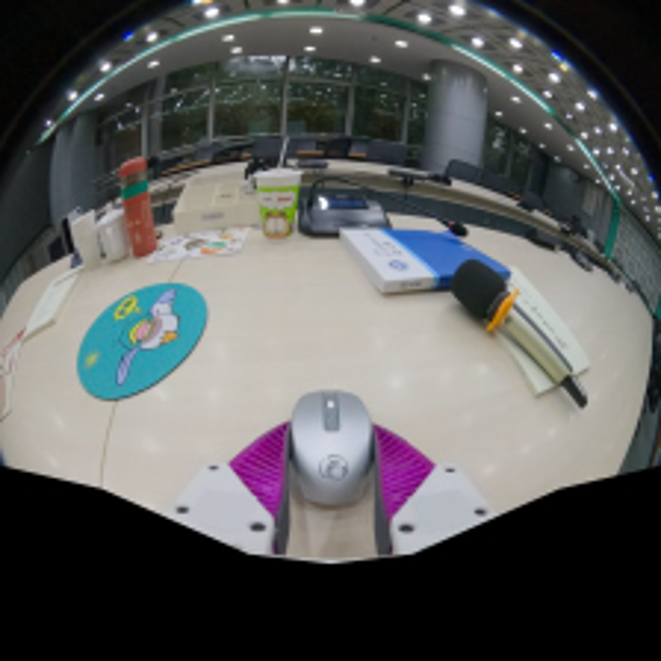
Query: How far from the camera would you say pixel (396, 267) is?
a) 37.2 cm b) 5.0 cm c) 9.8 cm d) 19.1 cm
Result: a) 37.2 cm
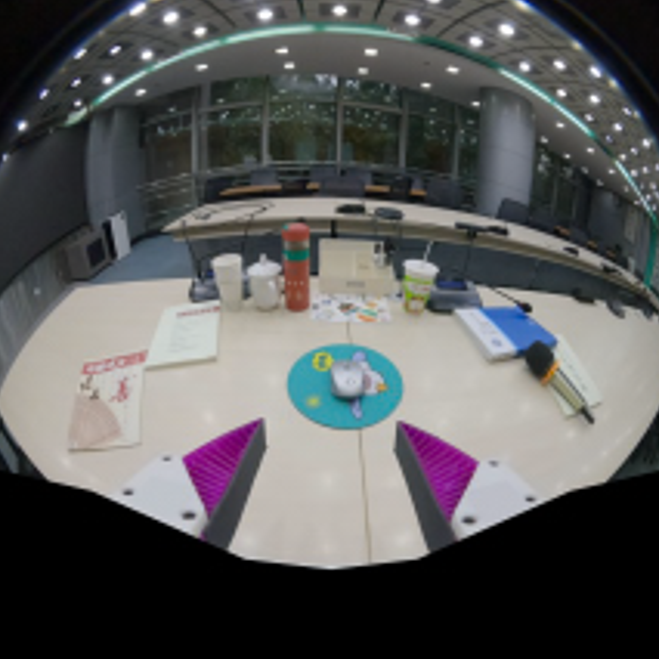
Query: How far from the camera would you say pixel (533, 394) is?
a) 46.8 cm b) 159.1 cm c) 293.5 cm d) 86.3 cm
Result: a) 46.8 cm
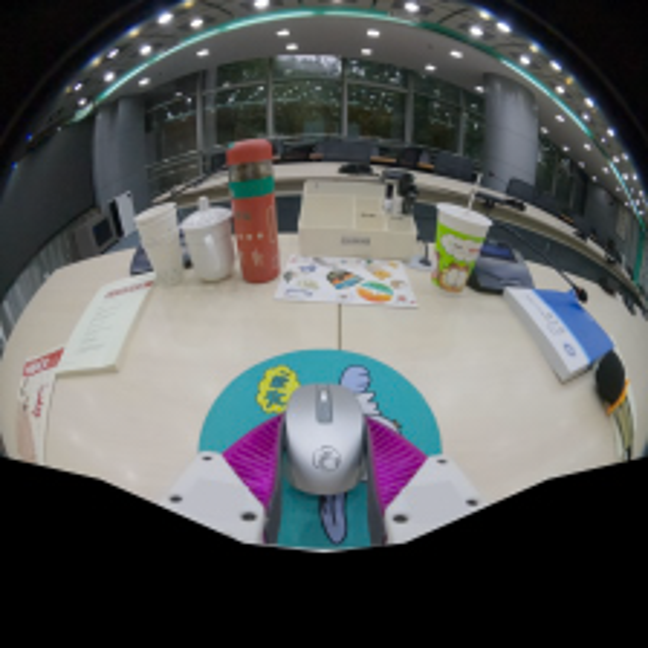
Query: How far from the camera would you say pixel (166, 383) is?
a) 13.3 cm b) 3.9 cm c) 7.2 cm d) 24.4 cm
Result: d) 24.4 cm
